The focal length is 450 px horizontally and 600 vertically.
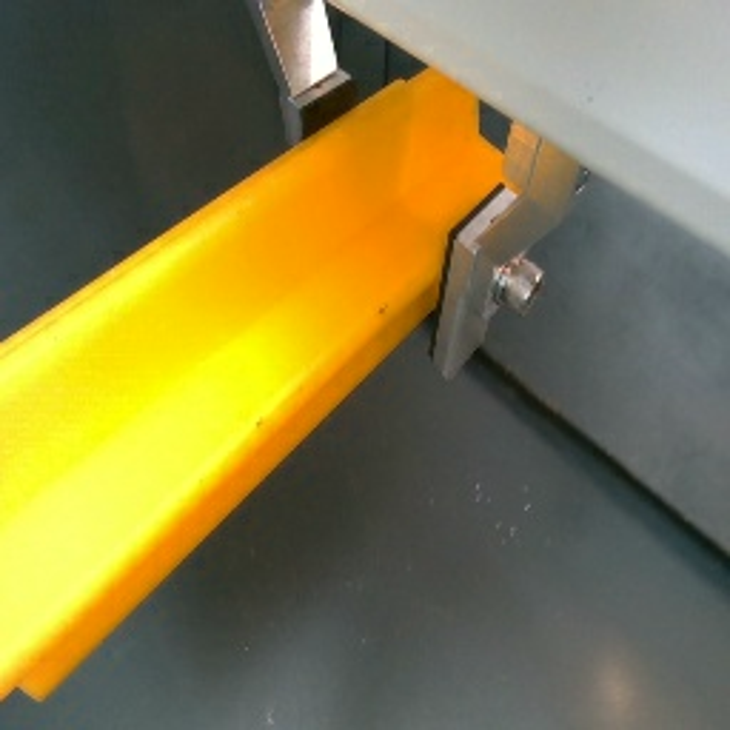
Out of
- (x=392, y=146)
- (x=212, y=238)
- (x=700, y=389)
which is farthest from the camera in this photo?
(x=700, y=389)

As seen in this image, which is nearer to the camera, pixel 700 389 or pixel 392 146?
pixel 392 146

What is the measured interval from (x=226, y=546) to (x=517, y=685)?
0.14m

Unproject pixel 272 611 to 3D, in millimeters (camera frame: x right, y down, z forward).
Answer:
(-37, 81, 197)

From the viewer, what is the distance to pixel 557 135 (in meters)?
0.07

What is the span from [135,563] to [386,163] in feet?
0.35

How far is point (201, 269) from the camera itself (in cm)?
11.0

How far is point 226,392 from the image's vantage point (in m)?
0.11

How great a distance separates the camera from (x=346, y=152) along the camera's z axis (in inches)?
5.09

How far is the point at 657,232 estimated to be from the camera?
0.21m

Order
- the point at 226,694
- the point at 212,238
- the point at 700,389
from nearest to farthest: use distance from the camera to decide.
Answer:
the point at 212,238 → the point at 226,694 → the point at 700,389

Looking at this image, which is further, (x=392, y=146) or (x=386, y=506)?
(x=386, y=506)

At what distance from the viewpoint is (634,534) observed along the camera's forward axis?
0.715 feet

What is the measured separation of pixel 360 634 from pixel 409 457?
0.230 feet

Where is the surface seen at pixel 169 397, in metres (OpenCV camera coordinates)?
(-0.046, 0.005, 0.109)

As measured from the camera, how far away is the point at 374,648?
0.628ft

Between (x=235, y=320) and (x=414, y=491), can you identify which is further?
(x=414, y=491)

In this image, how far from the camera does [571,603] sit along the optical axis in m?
0.20

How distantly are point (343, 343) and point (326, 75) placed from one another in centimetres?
7.0

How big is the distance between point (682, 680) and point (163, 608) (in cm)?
22.6

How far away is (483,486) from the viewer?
22.7 centimetres

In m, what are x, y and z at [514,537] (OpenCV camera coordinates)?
(0.077, 0.062, 0.215)

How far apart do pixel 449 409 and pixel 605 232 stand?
105 mm
